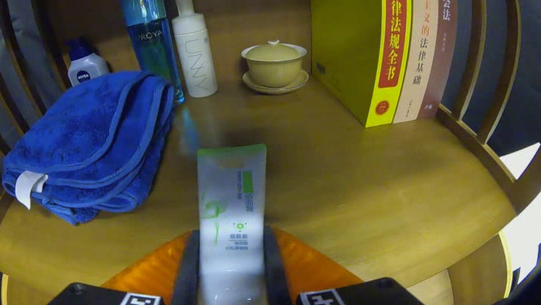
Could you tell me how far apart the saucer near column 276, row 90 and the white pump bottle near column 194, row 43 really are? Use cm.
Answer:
14
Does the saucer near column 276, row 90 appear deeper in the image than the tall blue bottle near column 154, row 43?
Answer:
Yes
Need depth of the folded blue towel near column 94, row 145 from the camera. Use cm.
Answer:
17
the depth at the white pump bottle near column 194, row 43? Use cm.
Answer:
29
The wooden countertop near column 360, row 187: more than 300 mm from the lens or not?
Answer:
No
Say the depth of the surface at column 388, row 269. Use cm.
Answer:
15
